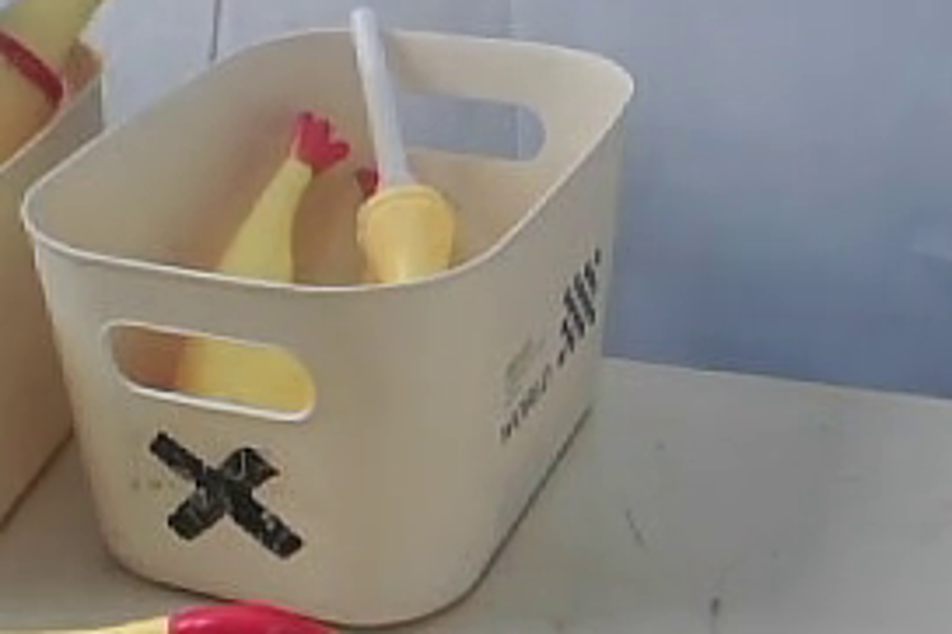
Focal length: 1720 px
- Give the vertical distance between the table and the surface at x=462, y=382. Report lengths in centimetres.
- 10.2 centimeters
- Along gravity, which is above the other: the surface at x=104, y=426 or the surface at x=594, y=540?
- the surface at x=104, y=426
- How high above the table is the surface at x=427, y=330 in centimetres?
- 12.8 centimeters
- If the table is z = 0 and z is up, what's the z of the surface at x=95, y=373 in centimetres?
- 9.9 centimeters
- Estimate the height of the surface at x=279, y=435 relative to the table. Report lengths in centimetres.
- 8.8 centimeters
